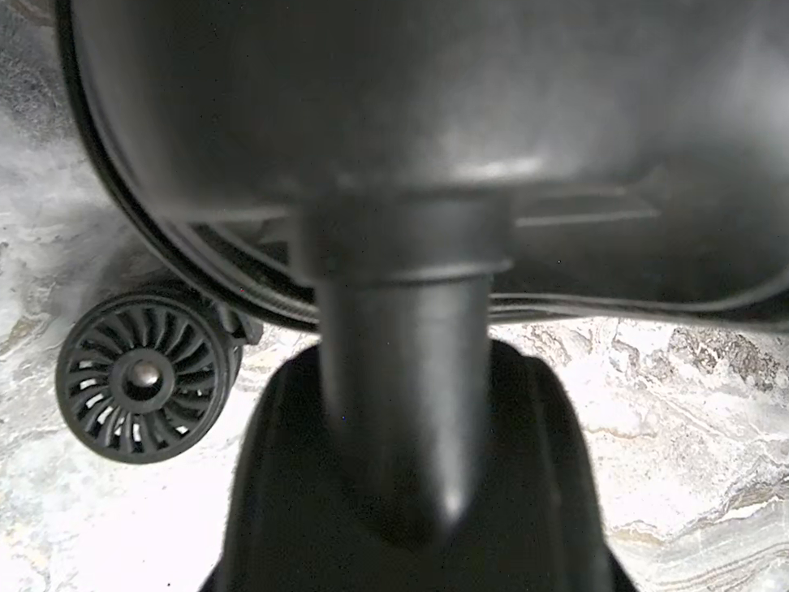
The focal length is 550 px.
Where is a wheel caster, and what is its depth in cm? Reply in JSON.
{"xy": [148, 353], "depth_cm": 18.2}
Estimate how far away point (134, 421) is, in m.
0.18
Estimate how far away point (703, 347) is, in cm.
36.8
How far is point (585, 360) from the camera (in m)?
0.32
